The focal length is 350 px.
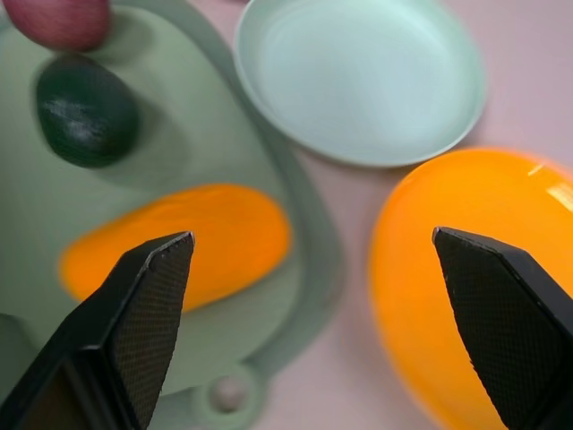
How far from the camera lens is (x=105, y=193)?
0.714 ft

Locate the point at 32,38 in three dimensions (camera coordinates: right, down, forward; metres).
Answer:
(-0.159, -0.112, 0.223)

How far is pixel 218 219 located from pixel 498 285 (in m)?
0.124

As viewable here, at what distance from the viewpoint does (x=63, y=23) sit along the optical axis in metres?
0.221

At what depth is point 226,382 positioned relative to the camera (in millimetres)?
189

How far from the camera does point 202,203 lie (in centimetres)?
17.4

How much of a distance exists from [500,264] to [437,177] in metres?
0.181

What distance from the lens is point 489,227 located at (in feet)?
0.784

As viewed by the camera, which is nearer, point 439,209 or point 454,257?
point 454,257

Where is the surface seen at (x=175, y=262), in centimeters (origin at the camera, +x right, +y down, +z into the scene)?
(-2.6, 1.2, 8.7)

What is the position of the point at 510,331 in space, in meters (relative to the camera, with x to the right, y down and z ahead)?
(0.045, 0.023, 0.069)

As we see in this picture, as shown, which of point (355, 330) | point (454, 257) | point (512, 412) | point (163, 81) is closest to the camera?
point (512, 412)

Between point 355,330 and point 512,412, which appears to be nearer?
point 512,412

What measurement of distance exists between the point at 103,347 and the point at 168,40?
267 millimetres

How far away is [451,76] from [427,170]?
0.089m

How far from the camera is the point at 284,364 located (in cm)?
19.7

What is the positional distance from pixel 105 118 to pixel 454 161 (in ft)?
0.732

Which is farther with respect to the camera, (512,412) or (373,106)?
(373,106)

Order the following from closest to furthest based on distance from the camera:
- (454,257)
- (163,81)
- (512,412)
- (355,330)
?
(512,412)
(454,257)
(355,330)
(163,81)

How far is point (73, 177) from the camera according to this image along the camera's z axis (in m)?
0.219

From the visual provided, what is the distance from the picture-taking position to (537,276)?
67mm

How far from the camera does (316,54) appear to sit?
0.919 feet
